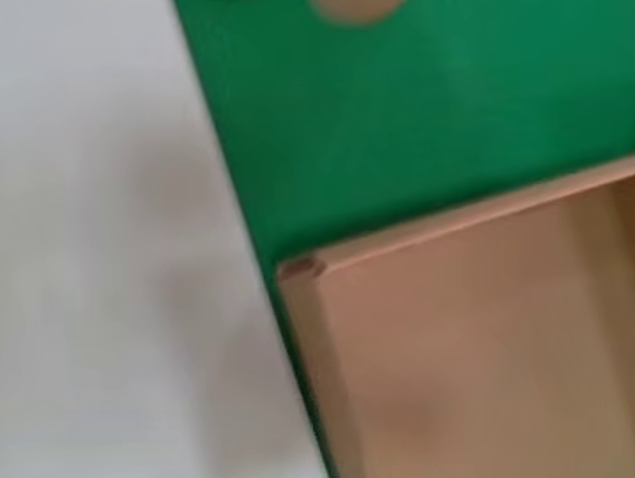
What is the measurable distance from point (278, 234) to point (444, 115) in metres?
0.091

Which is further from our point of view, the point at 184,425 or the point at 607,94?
the point at 607,94

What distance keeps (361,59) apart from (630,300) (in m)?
0.169

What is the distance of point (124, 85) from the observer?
276mm

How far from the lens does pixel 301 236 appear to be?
0.937 feet

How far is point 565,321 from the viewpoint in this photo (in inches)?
12.08

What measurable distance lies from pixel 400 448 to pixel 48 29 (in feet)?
0.692

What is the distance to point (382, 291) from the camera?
0.946ft

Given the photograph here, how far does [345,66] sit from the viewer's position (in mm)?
298

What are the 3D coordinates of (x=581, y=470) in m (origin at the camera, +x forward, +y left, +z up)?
(0.302, -0.121, -0.106)

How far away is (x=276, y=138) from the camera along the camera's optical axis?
11.35 inches

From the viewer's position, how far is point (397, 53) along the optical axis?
0.304m

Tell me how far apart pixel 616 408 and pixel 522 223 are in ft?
0.324

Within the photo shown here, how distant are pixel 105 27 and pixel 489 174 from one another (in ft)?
0.548

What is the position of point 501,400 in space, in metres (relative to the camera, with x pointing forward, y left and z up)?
(0.295, -0.081, -0.071)

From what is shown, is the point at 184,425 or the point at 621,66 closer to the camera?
the point at 184,425

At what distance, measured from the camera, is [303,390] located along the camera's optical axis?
278mm

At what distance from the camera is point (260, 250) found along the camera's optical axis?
28.1 cm

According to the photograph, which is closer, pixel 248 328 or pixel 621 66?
pixel 248 328

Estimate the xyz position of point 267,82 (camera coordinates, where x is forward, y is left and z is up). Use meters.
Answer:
(0.290, 0.019, 0.064)

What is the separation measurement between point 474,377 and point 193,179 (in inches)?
5.63
